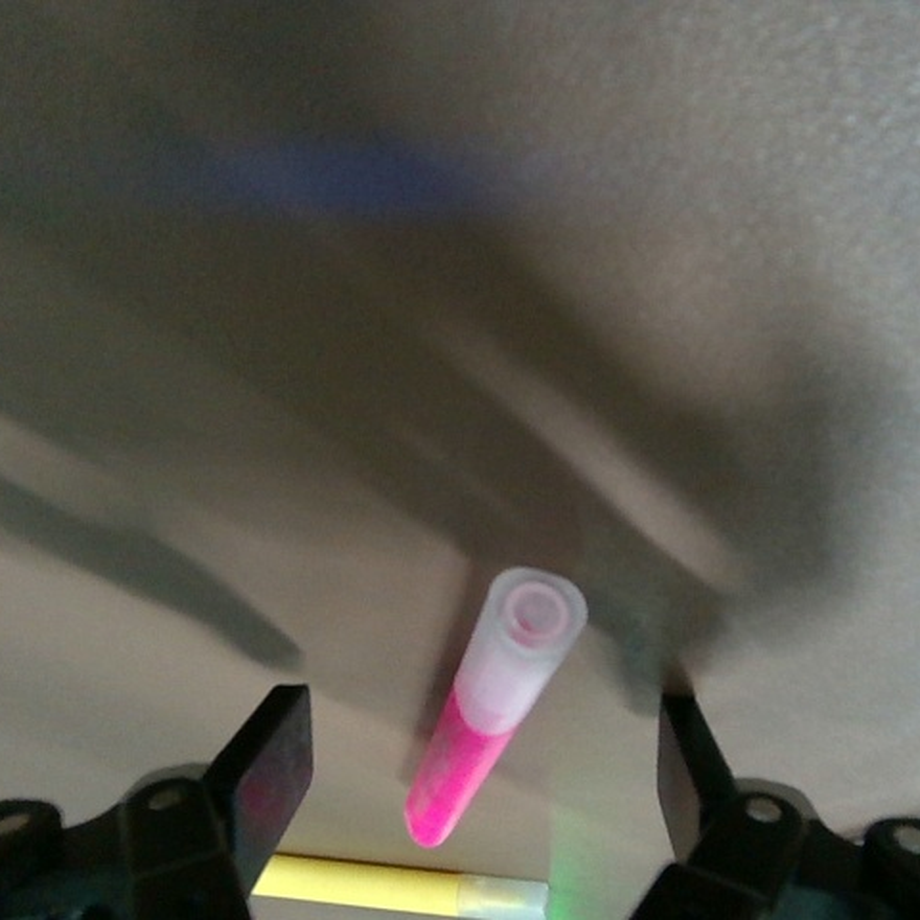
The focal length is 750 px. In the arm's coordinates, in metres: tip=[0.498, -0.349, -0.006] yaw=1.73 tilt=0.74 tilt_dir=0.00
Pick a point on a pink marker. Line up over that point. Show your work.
Pink marker: at (531, 621)
Spot straight below the gripper: (483, 748)
Offset right in the image: about 0.012 m
Offset up in the image: about 0.063 m
Image right, in the arm's axes = (cos(yaw), sin(yaw)) = (cos(1.73), sin(1.73)) = (-0.159, 0.987)
Image up, in the arm's axes = (-sin(yaw), cos(yaw)) = (-0.987, -0.159)
Move = offset right * image right + offset up * image up = 0.012 * (-0.159, 0.987) + 0.063 * (-0.987, -0.159) = (-0.064, 0.002) m
Target = tip + move = (0.498, -0.349) + (-0.064, 0.002) = (0.434, -0.347) m
Length of the move = sqrt((-0.064)^2 + 0.002^2) = 0.064 m
Lined up before moving (within 0.02 m)? 0.064 >= 0.02, so no
